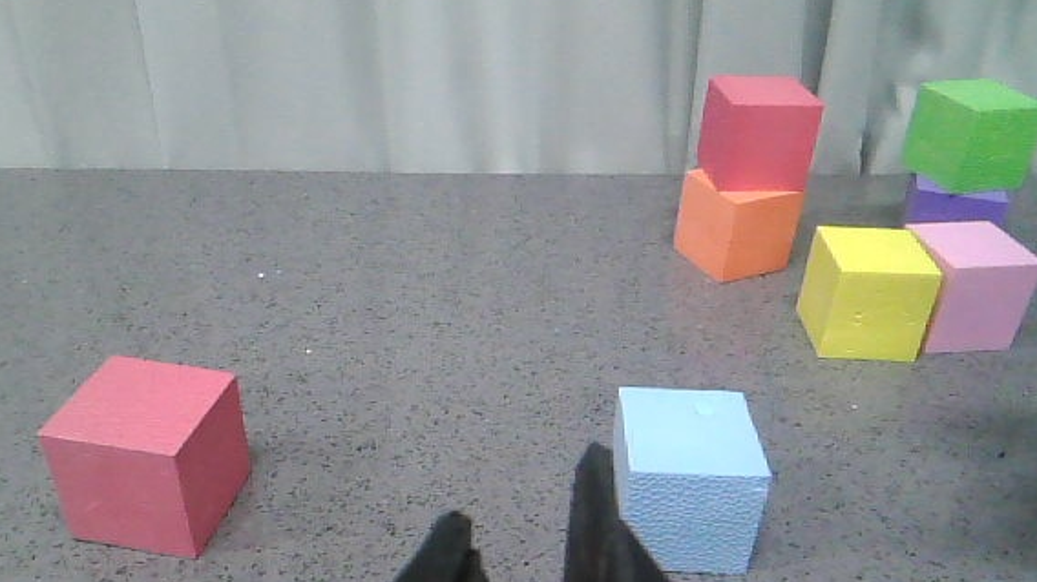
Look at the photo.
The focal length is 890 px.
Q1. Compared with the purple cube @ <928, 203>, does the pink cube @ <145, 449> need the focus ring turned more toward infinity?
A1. no

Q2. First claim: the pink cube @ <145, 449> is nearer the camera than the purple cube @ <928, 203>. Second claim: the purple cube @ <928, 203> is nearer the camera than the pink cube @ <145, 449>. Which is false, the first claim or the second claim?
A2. the second claim

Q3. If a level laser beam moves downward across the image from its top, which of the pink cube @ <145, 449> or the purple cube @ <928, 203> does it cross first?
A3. the purple cube

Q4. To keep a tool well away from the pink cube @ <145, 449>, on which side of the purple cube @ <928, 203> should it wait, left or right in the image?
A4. right

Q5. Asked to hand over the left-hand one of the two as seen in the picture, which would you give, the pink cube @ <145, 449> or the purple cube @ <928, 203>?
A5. the pink cube

